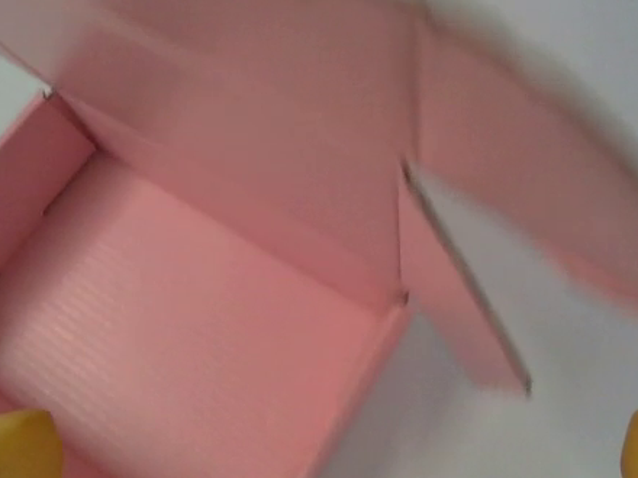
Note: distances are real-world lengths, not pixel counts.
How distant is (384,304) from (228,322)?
0.06m

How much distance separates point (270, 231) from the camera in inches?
7.72

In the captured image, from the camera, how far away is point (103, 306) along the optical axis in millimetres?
219

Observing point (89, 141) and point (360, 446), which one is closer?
point (360, 446)

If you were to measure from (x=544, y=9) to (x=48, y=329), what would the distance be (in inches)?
9.62

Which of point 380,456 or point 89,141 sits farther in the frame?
point 89,141

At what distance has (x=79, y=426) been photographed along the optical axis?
0.676ft

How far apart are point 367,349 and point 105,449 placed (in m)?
0.10

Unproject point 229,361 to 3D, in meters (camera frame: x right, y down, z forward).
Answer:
(-0.032, 0.044, 0.208)

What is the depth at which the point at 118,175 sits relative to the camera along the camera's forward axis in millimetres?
236

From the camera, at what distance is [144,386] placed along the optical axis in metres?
0.21

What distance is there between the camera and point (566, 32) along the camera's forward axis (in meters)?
0.24

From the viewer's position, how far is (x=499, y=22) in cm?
24.2

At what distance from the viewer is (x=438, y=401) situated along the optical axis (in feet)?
0.64

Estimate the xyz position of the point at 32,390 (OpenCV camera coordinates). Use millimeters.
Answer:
(-104, 55, 212)

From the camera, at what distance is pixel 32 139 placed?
201mm

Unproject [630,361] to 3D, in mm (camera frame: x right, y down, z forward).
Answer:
(108, 43, 193)

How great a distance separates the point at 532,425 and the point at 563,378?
0.76 inches

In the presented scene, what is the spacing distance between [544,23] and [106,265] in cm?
21.0
